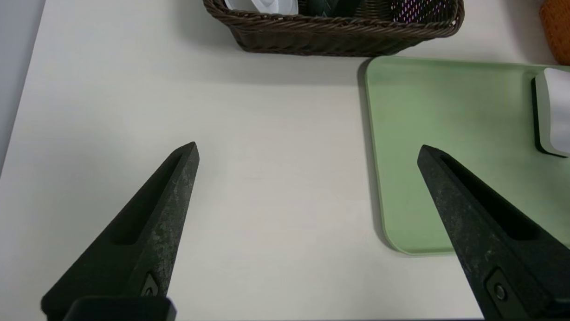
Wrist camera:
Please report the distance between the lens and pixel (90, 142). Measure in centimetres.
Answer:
34.8 centimetres
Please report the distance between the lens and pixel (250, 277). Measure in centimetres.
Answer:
32.2 centimetres
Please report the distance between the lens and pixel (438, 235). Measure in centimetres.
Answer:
35.8 centimetres
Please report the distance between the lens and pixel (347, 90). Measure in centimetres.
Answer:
40.9 centimetres
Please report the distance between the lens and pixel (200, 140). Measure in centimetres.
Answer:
36.4 centimetres
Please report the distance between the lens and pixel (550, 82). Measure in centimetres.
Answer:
41.5 centimetres
